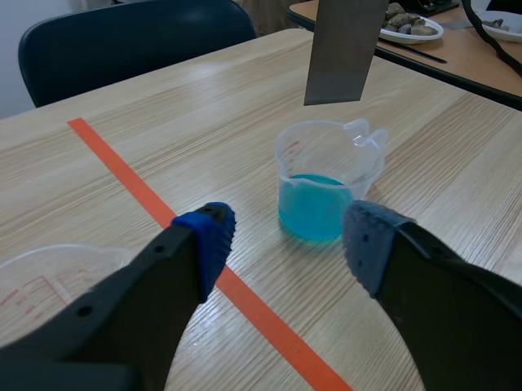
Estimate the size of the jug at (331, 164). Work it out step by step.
Physical size ≈ 11.1 cm
Edge pixels: (330, 120), (335, 237)
Apparent size = √((335 − 330)² + (237 − 120)²) = 117 px
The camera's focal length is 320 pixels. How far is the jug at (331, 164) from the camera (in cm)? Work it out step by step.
Depth = focal length × physical size / apparent size = 320 × 11.1 / 117 = 30.4 cm
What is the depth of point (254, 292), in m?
0.28
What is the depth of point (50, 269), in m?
0.21
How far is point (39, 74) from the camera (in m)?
0.48
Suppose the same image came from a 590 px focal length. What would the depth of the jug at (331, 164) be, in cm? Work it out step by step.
Depth = focal length × physical size / apparent size = 590 × 11.1 / 117 = 56.0 cm
